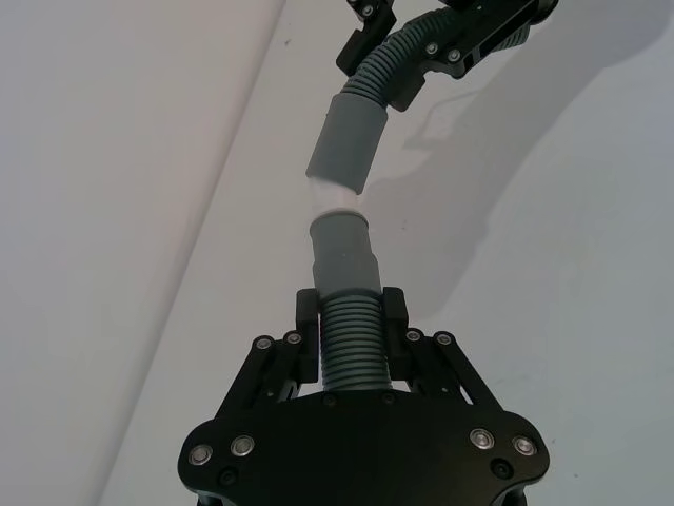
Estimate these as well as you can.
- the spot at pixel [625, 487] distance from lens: 15.6 centimetres
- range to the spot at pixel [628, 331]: 18.4 centimetres
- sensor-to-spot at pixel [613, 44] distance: 27.5 centimetres
